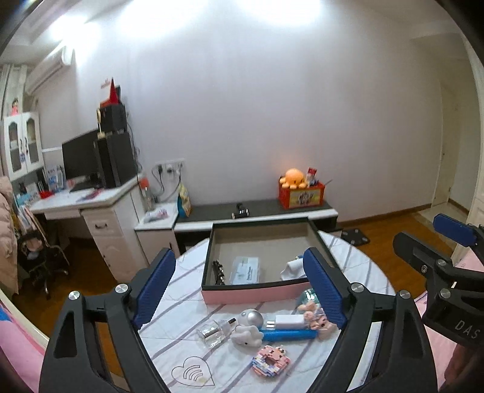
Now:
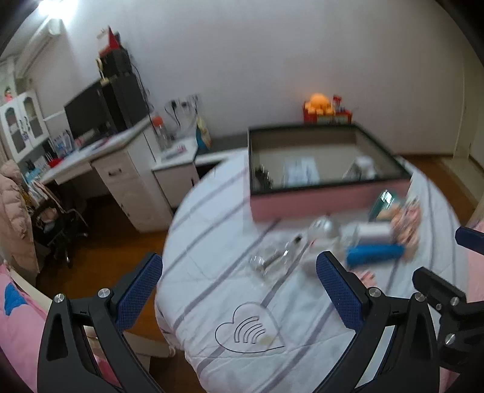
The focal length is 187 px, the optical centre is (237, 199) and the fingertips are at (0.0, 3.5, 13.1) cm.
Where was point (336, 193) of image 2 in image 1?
[266, 291]
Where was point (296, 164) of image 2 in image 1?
[243, 261]
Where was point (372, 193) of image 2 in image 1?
[300, 288]
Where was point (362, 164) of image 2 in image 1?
[294, 266]
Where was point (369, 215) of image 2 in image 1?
[295, 304]
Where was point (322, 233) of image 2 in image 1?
[245, 320]
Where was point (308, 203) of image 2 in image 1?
[245, 296]
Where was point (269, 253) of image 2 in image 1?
[212, 328]
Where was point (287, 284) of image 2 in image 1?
[220, 349]
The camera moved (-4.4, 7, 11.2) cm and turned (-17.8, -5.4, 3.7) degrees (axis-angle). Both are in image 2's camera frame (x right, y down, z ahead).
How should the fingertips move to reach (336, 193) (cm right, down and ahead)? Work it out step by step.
In image 1: (266, 291)
Lens distortion: too large to triangulate
Estimated depth ≈ 23.3 cm
Right of the camera ≈ 13.7 cm
Down from the camera ≈ -0.7 cm
Offset = (right, down, depth) − fingertips = (13.7, -0.7, 23.3) − (0.0, 3.5, 13.1) = (13.7, -4.2, 10.2) cm
Would closing now pinch that exact spot? no
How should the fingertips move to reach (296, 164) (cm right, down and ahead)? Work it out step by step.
In image 1: (243, 261)
Lens distortion: too large to triangulate
Estimated depth ≈ 30.6 cm
Right of the camera ≈ 10.1 cm
Down from the camera ≈ -6.0 cm
Offset = (right, down, depth) − fingertips = (10.1, -6.0, 30.6) − (0.0, 3.5, 13.1) = (10.1, -9.5, 17.5) cm
Would closing now pinch that exact spot? no
